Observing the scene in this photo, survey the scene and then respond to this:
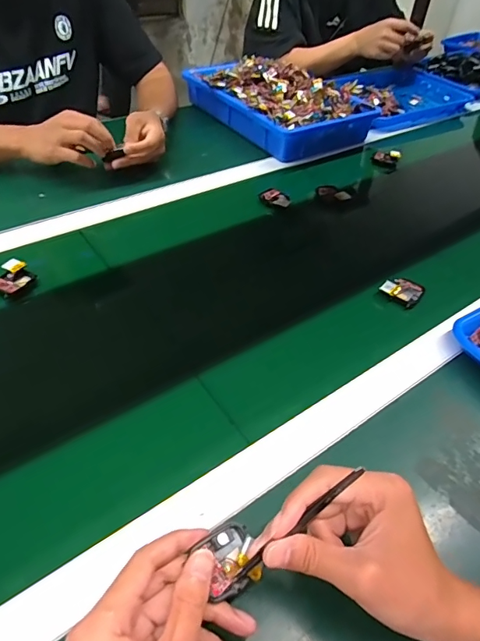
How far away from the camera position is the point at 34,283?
0.53 meters

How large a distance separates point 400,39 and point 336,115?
385 millimetres

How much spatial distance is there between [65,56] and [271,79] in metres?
0.40

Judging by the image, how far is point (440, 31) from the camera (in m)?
2.28

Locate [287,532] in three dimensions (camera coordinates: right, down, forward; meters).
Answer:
(0.029, 0.132, 0.273)

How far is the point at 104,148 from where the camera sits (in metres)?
0.65

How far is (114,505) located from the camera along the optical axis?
0.61 metres

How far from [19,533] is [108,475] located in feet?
0.41

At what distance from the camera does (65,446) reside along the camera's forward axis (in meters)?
0.60

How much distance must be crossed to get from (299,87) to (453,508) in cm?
79.7

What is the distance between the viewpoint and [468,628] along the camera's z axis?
0.26m

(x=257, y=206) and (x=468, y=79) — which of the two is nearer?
(x=257, y=206)

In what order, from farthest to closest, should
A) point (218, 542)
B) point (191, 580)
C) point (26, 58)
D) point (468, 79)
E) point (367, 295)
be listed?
point (468, 79) > point (26, 58) > point (367, 295) > point (218, 542) > point (191, 580)

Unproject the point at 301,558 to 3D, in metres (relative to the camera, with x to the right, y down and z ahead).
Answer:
(0.039, 0.149, 0.273)

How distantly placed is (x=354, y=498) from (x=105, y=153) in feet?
1.96

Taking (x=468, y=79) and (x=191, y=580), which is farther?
(x=468, y=79)

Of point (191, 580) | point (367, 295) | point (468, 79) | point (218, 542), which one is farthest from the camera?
point (468, 79)

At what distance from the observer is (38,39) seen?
30.87 inches

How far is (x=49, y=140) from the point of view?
0.64 meters

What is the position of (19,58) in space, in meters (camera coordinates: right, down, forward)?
(-0.391, -0.462, 0.773)

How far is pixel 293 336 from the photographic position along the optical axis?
597mm

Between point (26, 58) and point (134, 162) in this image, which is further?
point (26, 58)

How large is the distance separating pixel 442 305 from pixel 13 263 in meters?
0.54
